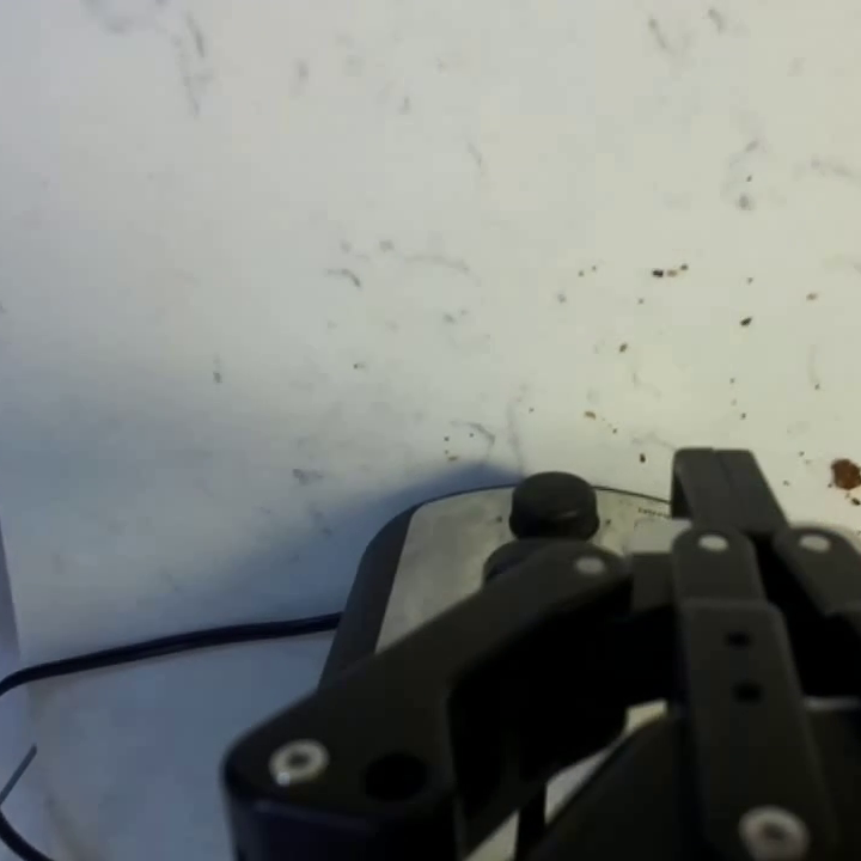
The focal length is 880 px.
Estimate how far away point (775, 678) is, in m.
0.092
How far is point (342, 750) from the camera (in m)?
0.088
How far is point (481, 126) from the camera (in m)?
0.265
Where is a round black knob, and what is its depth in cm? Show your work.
Location: (554, 510)
Edge pixels: (512, 504), (596, 507)
Size in pixels = √((596 − 512)² + (507 − 504)²) = 84 px
Real size ≈ 2.7 cm
Depth = focal length × real size ÷ size in pixels = 880 × 2.7 ÷ 84 = 28.3 cm
